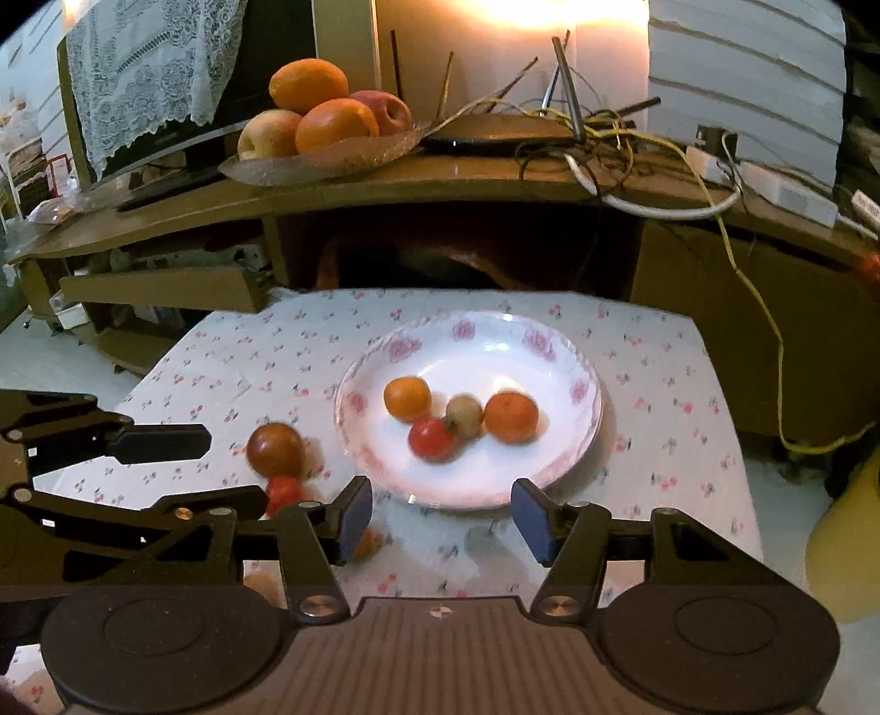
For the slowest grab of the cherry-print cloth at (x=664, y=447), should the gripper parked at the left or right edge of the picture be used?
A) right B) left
B
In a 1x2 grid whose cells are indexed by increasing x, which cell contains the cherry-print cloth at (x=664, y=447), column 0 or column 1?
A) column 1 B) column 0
A
